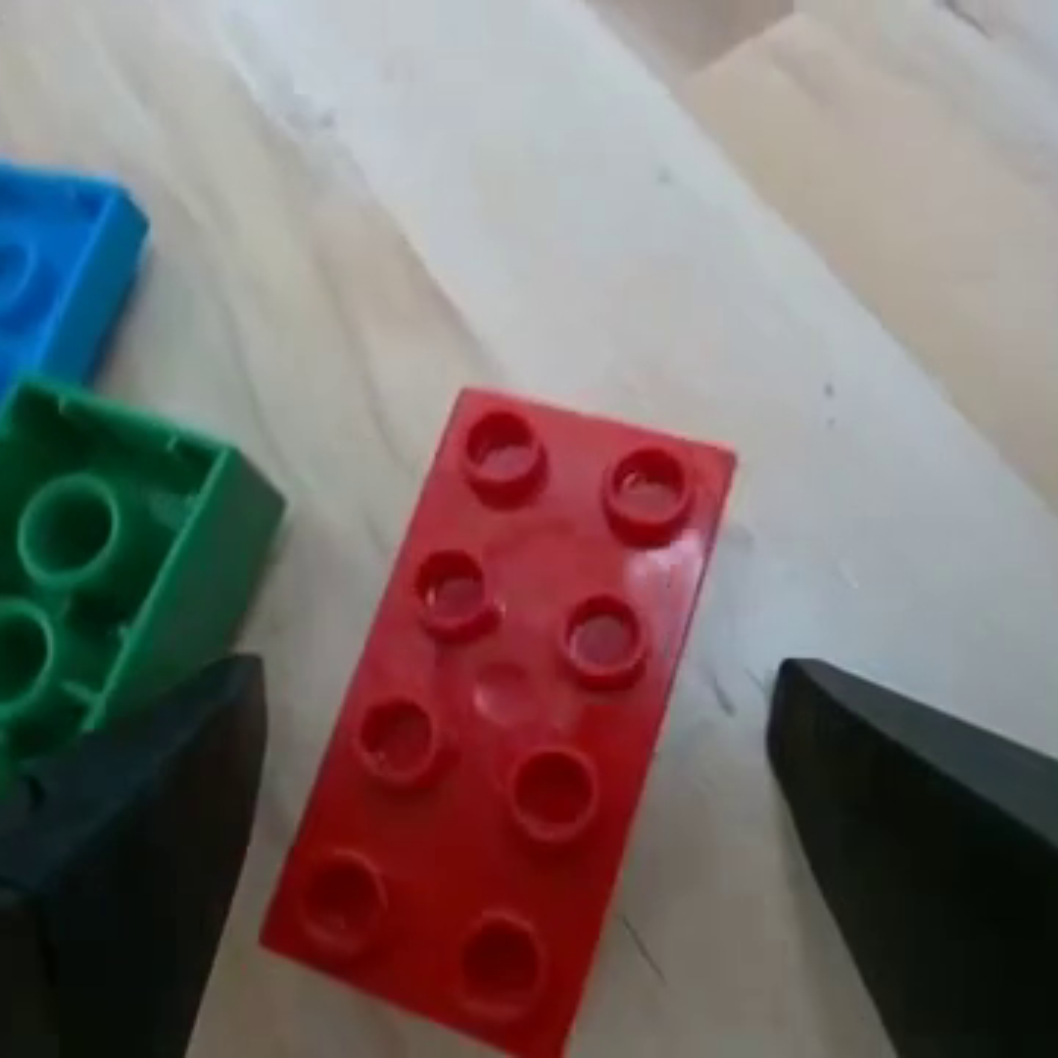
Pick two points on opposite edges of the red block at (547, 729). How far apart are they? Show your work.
Physical size ≈ 2.8 cm
Edge pixels: (358, 670), (649, 761)
Size in pixels = √((649 − 358)² + (761 − 670)²) = 305 px
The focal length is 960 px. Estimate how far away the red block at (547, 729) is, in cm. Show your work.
Distance from the camera = focal length × physical size / size in pixels = 960 × 2.8 / 305 = 8.8 cm
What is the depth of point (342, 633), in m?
0.113
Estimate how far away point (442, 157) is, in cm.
12.9
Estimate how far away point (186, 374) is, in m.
0.127
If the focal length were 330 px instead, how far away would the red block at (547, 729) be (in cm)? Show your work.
Distance from the camera = focal length × physical size / size in pixels = 330 × 2.8 / 305 = 3.0 cm
